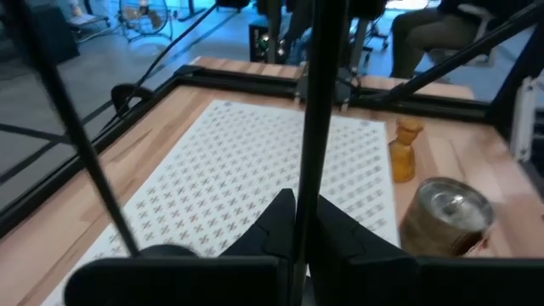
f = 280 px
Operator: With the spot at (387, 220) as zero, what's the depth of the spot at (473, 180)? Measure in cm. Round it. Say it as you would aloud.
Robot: Twenty-four centimetres.
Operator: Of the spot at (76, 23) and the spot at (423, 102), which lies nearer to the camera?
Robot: The spot at (423, 102).
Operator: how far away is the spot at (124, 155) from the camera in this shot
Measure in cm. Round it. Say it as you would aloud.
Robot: Fifty-one centimetres.
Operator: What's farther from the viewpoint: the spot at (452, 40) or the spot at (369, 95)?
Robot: The spot at (452, 40).
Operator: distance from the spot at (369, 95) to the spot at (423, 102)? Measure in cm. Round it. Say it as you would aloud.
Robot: Thirteen centimetres.
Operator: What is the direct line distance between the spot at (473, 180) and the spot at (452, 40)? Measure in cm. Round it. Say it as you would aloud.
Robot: Two hundred twenty-five centimetres.
